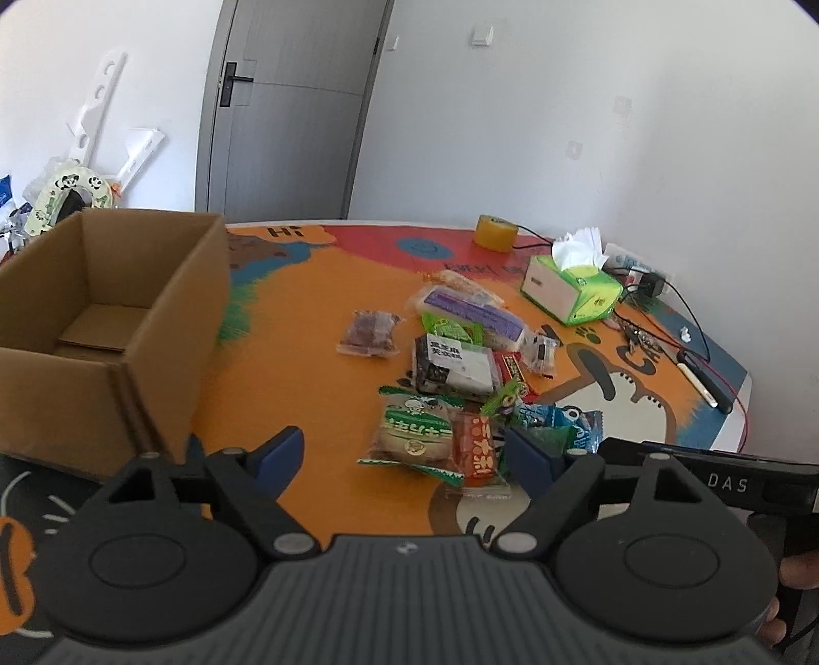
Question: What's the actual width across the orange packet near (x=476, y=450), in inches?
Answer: 1.1 in

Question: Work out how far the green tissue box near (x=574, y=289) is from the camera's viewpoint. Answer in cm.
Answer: 44.9 cm

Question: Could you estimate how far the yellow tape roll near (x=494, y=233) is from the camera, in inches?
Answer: 26.4 in

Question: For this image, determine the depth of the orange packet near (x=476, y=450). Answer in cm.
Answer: 23.3 cm

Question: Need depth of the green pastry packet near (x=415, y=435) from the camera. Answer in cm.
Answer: 23.6 cm

